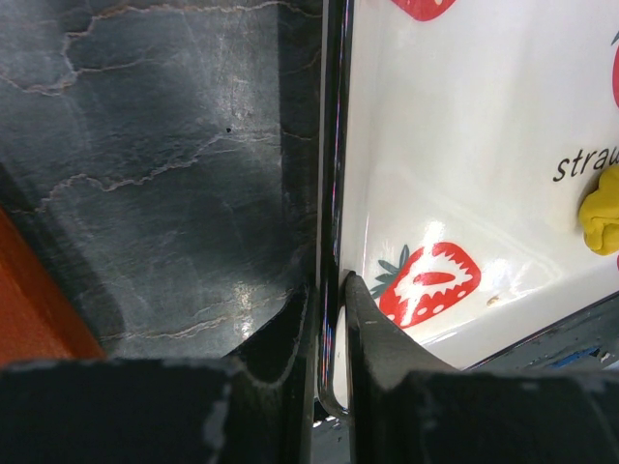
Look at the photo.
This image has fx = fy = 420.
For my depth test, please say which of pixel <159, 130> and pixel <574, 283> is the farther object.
Pixel <574, 283>
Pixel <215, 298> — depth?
136mm
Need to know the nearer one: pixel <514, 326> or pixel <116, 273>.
Pixel <116, 273>
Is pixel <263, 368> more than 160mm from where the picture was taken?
No
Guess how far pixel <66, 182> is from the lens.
100mm
